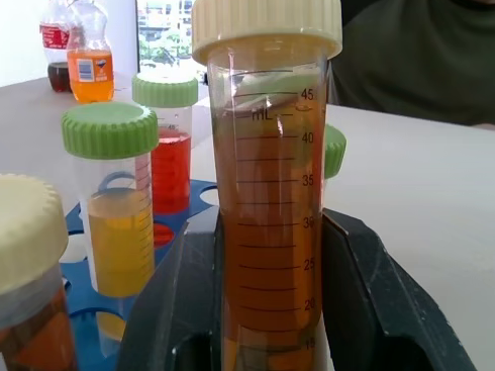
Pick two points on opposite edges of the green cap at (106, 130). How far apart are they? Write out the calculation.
True span ≈ 3.4 cm
Endpoints: (62, 130), (157, 130)
Span in pixels = 157 - 62 = 95 px
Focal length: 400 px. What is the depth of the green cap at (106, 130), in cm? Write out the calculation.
Depth = focal length × true span / span in pixels = 400 × 3.4 / 95 = 14.3 cm
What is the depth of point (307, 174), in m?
0.082
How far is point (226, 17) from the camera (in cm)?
7.6
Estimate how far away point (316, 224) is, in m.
0.087
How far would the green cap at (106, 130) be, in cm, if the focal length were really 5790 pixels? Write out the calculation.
Depth = focal length × true span / span in pixels = 5790 × 3.4 / 95 = 207.2 cm
